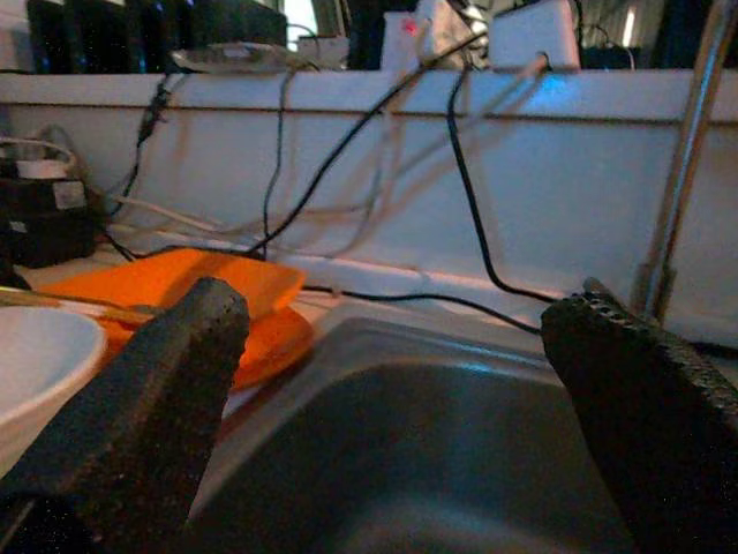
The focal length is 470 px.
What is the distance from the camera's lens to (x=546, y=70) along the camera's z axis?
0.378 meters

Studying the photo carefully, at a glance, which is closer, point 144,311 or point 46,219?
point 144,311

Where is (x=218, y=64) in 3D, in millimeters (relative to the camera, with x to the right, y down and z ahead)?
(-153, -210, 475)

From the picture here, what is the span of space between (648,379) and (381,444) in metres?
0.365

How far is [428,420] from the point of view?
414 mm

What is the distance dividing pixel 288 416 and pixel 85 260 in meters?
0.454

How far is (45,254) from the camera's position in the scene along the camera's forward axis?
58.2 cm

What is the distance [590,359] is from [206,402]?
0.069m

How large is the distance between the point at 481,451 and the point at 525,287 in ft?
0.521

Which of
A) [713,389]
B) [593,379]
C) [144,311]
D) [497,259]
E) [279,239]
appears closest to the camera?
[713,389]

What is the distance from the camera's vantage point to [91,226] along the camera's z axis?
2.084 ft

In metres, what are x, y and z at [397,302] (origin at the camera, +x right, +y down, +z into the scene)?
(0.032, 0.037, 0.503)

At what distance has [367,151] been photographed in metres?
0.471

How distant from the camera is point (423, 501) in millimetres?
426

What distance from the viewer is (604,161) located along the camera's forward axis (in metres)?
0.389

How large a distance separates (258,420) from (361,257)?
0.245 m

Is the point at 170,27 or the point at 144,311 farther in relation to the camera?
the point at 170,27

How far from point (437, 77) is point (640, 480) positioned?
40.7 centimetres

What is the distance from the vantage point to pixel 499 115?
41.2 cm

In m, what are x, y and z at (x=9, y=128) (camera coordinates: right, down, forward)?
(-0.557, -0.217, 0.720)

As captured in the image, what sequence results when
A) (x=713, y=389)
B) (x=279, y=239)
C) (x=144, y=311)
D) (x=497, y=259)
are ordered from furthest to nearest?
1. (x=279, y=239)
2. (x=497, y=259)
3. (x=144, y=311)
4. (x=713, y=389)

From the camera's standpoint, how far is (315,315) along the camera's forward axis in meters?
0.480

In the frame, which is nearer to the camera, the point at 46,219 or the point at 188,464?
the point at 188,464
